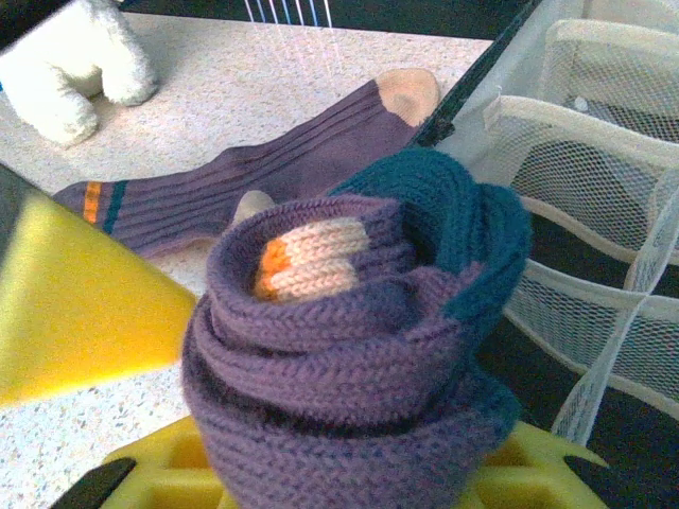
Prompt: The point at 203,458 or the point at 197,185: which one is nearer the camera?
Response: the point at 203,458

Prompt: Tell me the distance from the viewpoint to the point at 455,81. Roughly is fine.
Response: 33 centimeters

Prompt: Tell me how far it is between the point at 203,458 and the point at 547,231. Roughly is fine.
Response: 19 centimeters

Prompt: From the camera, how far is the point at 587,372? Roughly is fine.
Response: 16 centimeters

Prompt: Is the point at 293,214 nearer to the camera than the point at 576,259, or the other way round?
Response: the point at 293,214

Prompt: i need the depth for the point at 547,231
Roughly is fine.
Response: 20 centimeters

Prompt: What's the distance between the point at 587,372 and the point at 197,185? Roughly is fine.
Response: 26 centimeters

